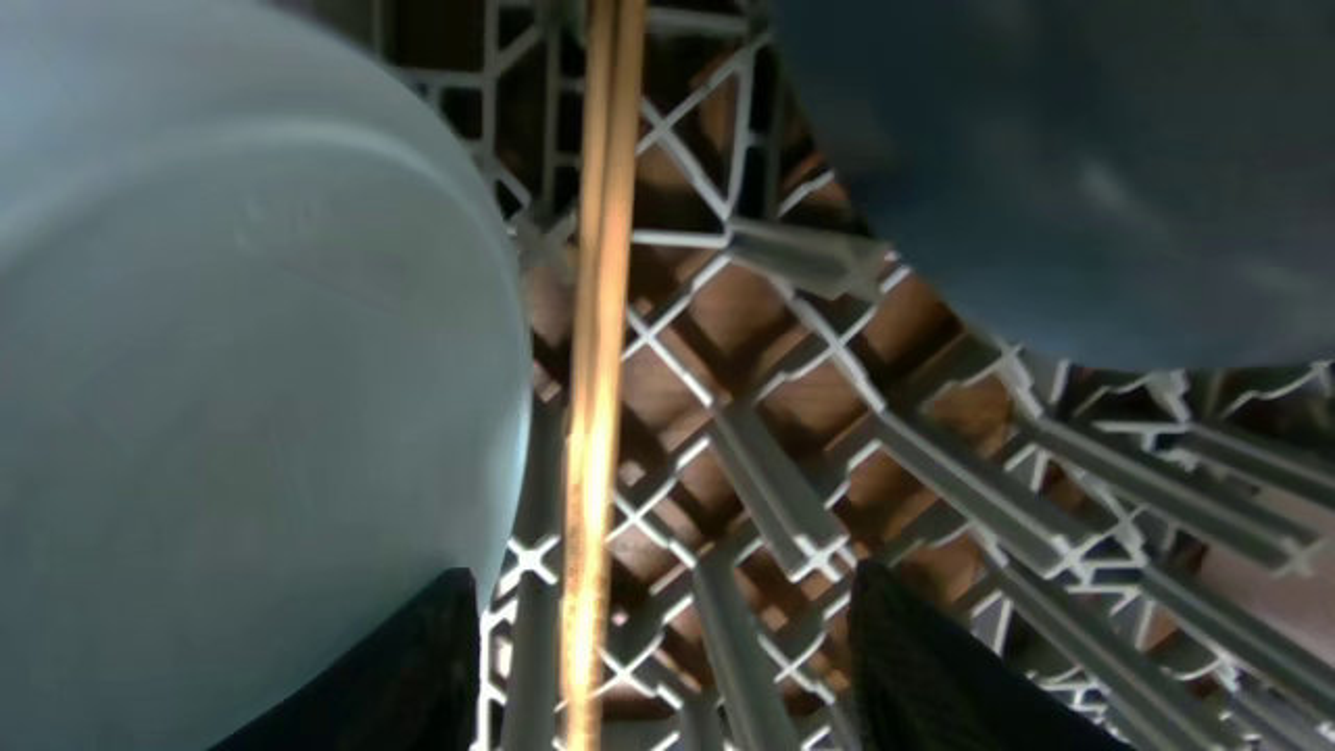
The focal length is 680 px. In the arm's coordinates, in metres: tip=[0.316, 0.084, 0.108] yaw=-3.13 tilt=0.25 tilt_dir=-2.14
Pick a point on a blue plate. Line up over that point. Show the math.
Blue plate: pixel (1085, 167)
Spot straight below the gripper: (610, 402)
Gap right in the picture ≈ 0.068 m
Gap up in the picture ≈ 0.062 m
Picture right, in the arm's axes = (cos(yaw), sin(yaw)) = (cos(-3.13), sin(-3.13)) = (-1.000, -0.012)
Picture up, in the arm's axes = (-sin(yaw), cos(yaw)) = (0.012, -1.000)
Move = gap right × picture right + gap up × picture up = 0.068 × (-1.000, -0.012) + 0.062 × (0.012, -1.000) = (-0.067, -0.063) m
Goal = tip + move = (0.316, 0.084) + (-0.067, -0.063) = (0.249, 0.021) m
Distance to move = √((-0.067)² + (-0.063)²) = 0.092 m
Lined up before moving (within 0.02 m)? 0.092 ≥ 0.02, so no
